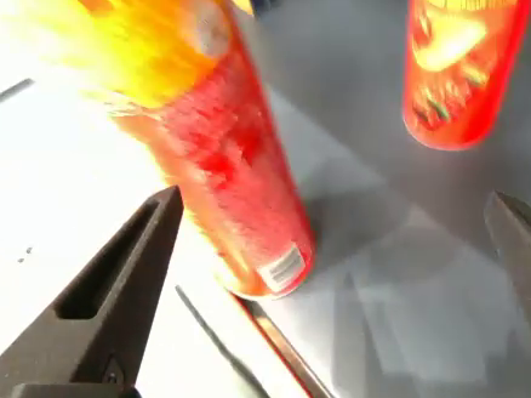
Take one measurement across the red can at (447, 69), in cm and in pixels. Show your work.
Real span: about 6.8 cm
Opposite edges: (407, 68), (510, 73)
Span in pixels = sqrt((510 - 407)^2 + (73 - 68)^2) = 103 px
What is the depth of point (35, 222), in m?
0.330
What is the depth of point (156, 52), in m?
0.125
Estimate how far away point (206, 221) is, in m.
0.196
